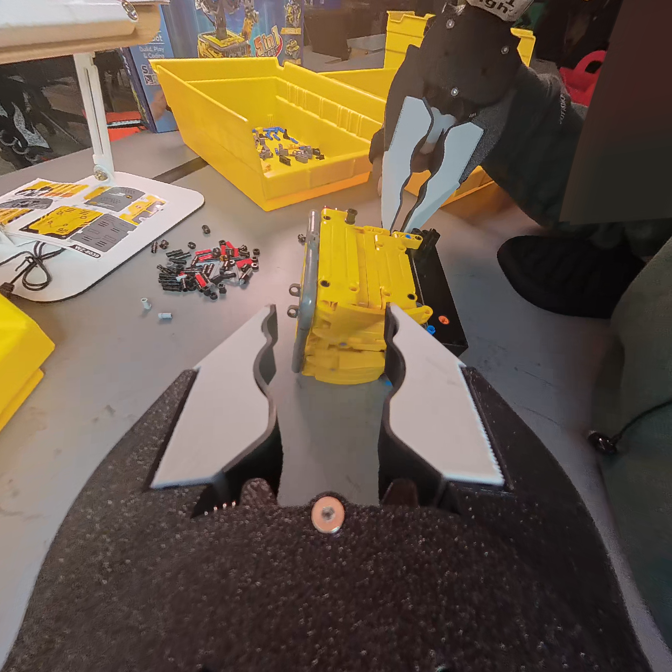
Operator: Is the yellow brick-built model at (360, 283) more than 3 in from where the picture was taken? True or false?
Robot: True.
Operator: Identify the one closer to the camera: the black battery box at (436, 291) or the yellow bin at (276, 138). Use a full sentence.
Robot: In this photo, of the black battery box at (436, 291) and the yellow bin at (276, 138), the one closer to the camera is the black battery box.
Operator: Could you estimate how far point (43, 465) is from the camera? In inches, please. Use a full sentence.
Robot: The camera is separated from point (43, 465) by 6.7 in.
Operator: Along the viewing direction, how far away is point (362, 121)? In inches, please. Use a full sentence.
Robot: From where the picture was taken, point (362, 121) is about 16.3 in away.
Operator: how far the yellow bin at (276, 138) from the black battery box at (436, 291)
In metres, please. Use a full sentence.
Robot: In the real scene, the yellow bin at (276, 138) and the black battery box at (436, 291) are separated by 0.498 m, point to point.
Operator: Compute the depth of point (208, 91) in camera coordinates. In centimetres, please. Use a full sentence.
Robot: Point (208, 91) is at a depth of 45.9 cm.
